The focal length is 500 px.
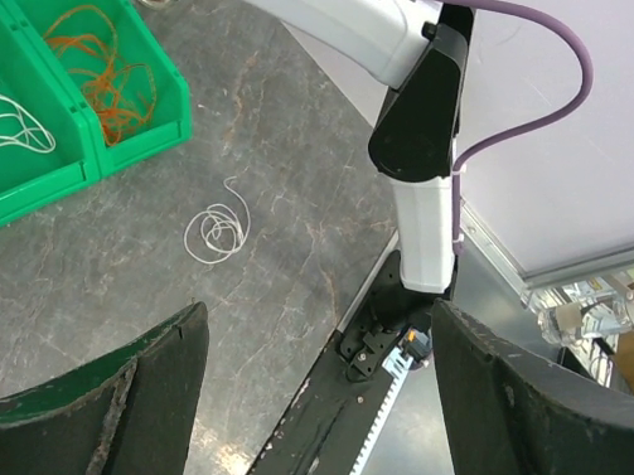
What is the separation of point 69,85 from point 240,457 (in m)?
0.414

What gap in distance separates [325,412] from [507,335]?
0.407 m

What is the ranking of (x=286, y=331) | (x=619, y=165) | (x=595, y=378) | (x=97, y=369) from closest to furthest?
(x=97, y=369)
(x=286, y=331)
(x=619, y=165)
(x=595, y=378)

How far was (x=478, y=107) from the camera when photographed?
2.507 ft

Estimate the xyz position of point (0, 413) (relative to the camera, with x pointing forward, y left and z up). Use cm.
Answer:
(6.8, 4.4, -2.5)

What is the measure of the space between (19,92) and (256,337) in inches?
14.04

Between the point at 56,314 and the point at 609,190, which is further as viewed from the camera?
the point at 609,190

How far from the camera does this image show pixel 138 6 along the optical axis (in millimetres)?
635

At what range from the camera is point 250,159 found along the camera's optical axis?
0.659m

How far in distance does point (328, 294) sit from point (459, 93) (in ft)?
1.245

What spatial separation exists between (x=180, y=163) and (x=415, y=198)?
0.983 ft

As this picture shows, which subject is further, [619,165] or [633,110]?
[619,165]

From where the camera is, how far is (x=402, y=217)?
1.573 feet

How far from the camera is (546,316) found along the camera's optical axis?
3.022 feet

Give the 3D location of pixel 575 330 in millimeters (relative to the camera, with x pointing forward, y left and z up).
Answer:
(885, -472, -171)

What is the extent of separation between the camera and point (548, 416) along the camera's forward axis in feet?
0.232

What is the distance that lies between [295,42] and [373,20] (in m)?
0.491

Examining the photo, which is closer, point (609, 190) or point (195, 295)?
point (195, 295)

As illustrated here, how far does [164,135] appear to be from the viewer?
0.553 metres

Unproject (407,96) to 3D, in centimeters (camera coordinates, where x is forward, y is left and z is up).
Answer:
(34.3, -6.3, 9.8)

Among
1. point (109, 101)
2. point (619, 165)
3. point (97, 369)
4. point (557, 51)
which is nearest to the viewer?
point (97, 369)

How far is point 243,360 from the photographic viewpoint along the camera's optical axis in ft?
1.853

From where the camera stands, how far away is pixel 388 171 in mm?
406
